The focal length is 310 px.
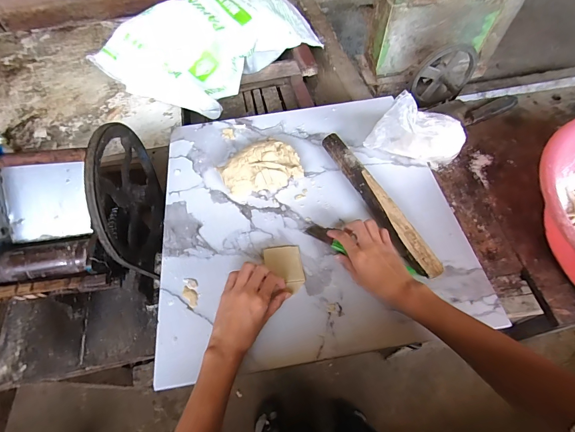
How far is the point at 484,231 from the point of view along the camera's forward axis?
1.714 feet

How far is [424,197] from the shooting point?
0.545 meters

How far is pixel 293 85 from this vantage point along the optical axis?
1.210 meters

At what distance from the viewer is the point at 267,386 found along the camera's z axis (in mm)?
1179

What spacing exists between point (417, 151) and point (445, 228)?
147 mm

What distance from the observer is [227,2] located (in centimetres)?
95.5

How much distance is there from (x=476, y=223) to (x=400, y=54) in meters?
0.647

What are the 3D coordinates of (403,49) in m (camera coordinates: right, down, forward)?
(0.352, -0.504, 0.922)

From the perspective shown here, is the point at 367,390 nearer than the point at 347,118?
No

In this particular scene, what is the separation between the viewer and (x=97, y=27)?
4.097ft

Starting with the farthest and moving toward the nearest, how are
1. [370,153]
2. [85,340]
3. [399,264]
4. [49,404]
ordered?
1. [49,404]
2. [85,340]
3. [370,153]
4. [399,264]

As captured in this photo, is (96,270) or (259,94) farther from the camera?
(259,94)

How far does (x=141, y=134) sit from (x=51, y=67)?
0.545 metres

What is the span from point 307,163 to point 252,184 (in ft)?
0.412

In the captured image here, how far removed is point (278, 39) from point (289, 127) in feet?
1.811

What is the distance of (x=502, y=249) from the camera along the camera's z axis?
50.7cm

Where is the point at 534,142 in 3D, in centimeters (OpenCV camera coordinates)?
(49.7, -14.8, 62.1)

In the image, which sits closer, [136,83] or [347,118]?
[347,118]

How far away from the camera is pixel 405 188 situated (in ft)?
1.843

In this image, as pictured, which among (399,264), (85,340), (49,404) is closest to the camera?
(399,264)

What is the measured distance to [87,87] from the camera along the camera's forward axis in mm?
1069

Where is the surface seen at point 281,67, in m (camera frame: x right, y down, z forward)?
(-0.020, -0.557, 1.142)

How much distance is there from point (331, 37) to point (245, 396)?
4.539 ft
